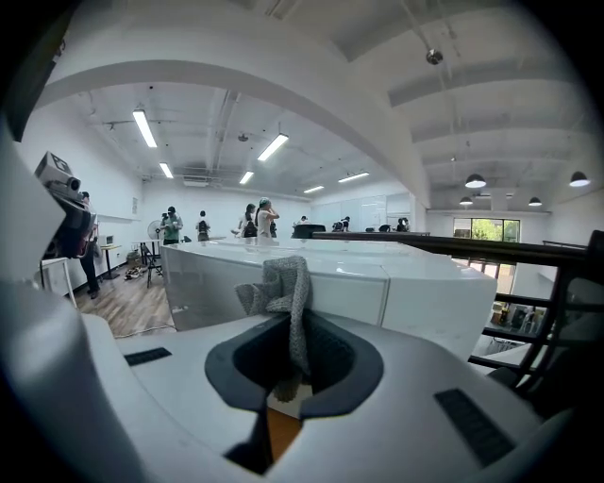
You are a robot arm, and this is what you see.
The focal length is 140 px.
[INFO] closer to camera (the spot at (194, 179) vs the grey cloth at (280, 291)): grey cloth at (280, 291)
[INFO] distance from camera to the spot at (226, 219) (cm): 544
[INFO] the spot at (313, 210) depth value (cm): 653
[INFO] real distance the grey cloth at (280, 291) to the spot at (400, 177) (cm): 346
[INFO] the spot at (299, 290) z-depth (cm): 10
